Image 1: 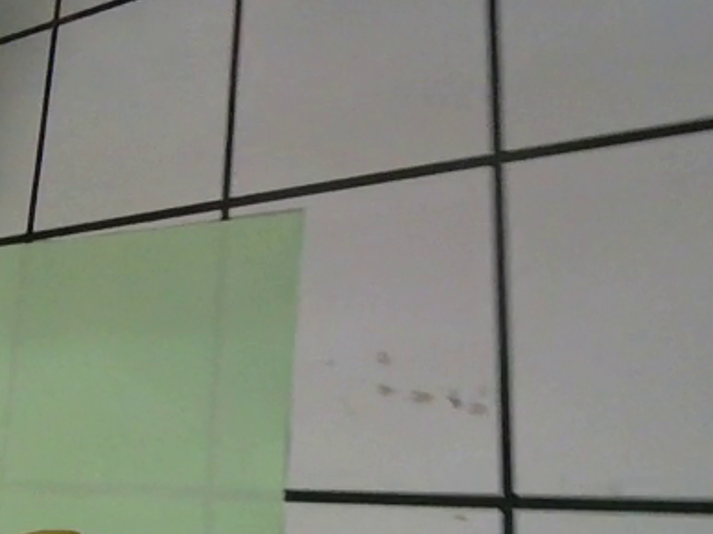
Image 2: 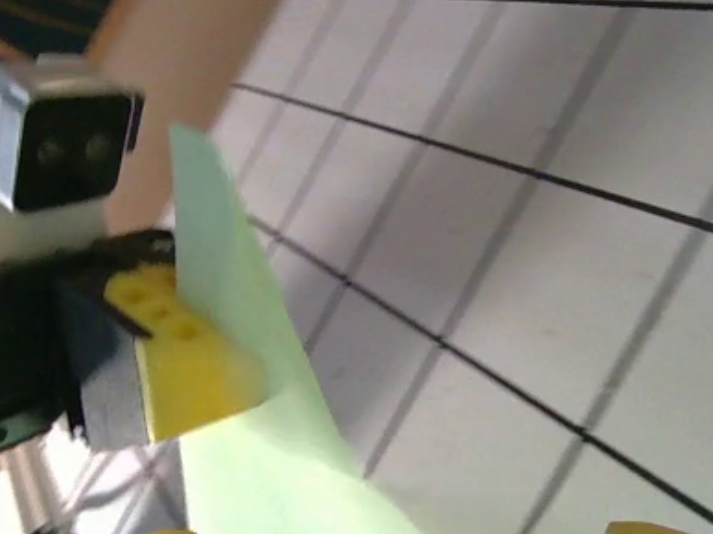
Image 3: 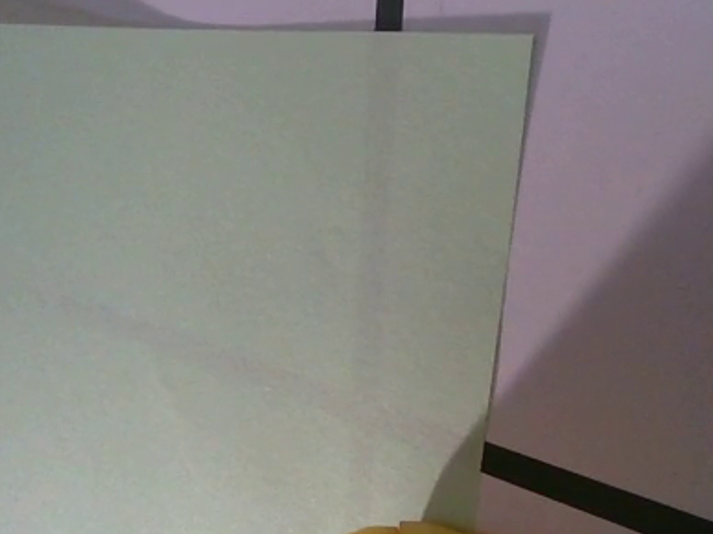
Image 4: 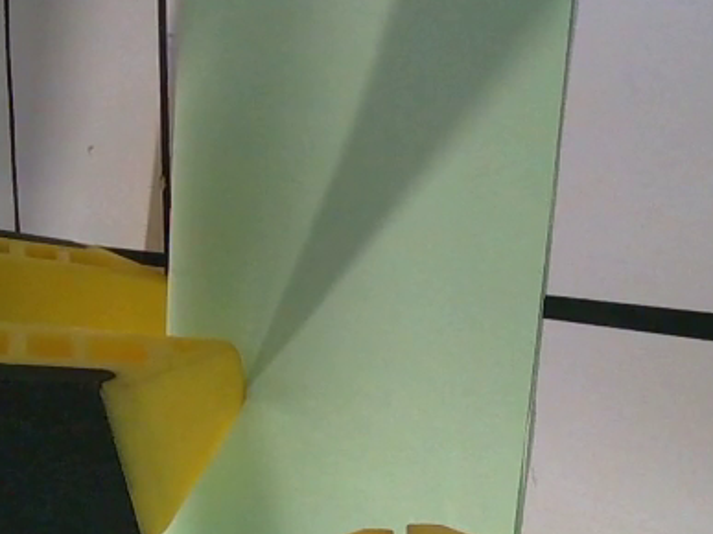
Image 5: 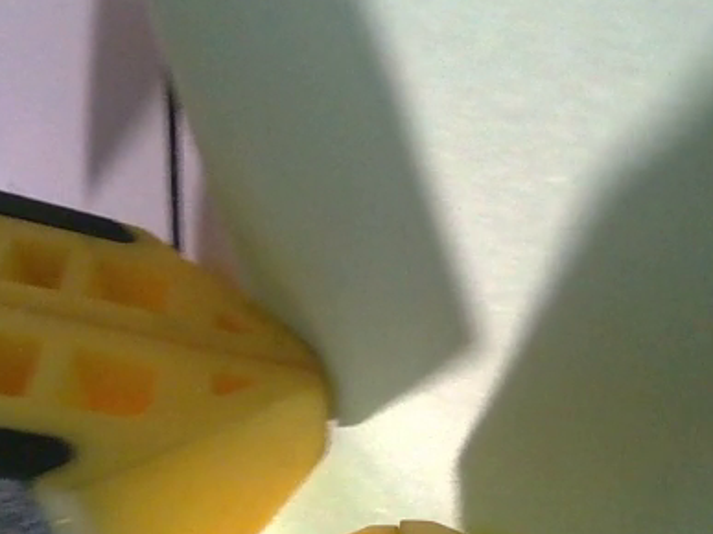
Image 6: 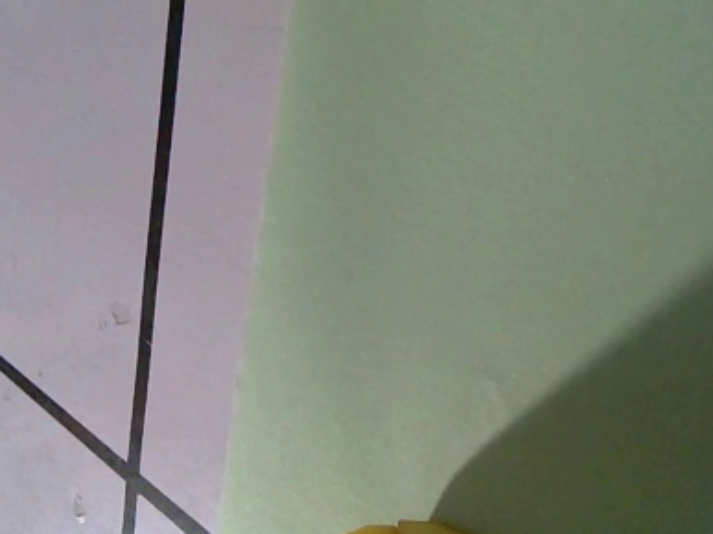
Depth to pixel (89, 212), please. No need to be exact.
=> 14 cm
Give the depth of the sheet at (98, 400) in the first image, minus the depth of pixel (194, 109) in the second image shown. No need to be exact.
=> -50 cm
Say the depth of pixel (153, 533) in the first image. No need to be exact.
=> 24 cm
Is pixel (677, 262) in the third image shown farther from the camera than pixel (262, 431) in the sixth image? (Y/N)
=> N
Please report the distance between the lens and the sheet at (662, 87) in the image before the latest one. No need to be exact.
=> 6 cm
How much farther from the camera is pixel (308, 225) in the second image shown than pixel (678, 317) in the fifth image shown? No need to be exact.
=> 45 cm
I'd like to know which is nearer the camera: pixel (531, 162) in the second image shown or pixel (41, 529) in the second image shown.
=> pixel (531, 162) in the second image shown
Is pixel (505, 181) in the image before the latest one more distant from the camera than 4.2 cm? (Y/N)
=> Y
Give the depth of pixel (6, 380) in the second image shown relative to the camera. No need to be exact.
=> 24 cm
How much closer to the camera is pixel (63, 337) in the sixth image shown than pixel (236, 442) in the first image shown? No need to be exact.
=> 9 cm
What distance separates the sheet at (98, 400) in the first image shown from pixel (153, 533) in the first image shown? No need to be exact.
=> 5 cm
